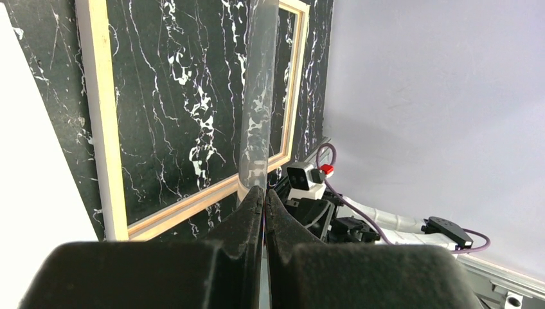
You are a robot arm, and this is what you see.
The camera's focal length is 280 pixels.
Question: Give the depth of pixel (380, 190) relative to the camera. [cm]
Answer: 93.3 cm.

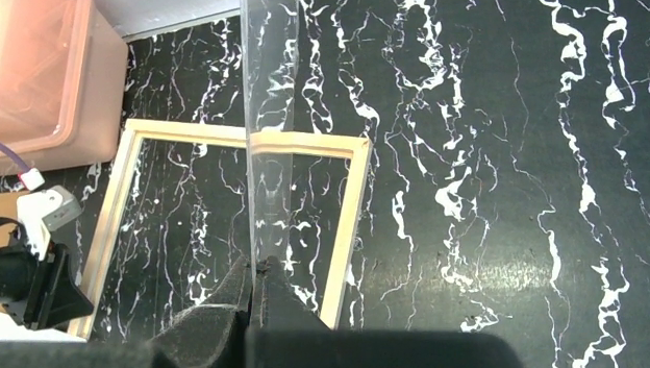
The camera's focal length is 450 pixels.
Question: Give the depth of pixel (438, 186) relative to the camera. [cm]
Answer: 49.7 cm.

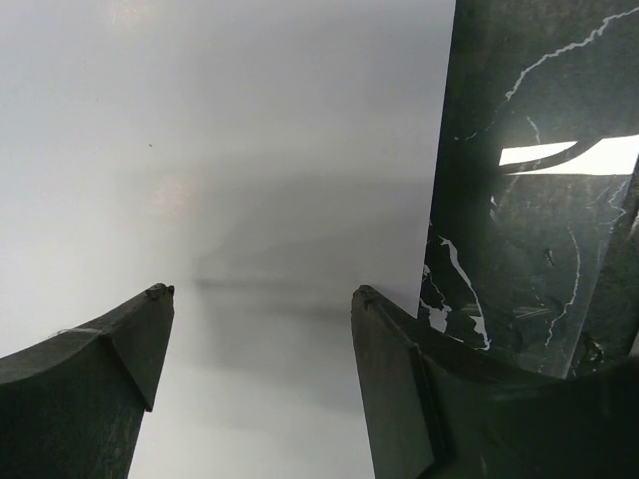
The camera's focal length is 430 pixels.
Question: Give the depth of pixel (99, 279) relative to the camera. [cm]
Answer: 18.1 cm.

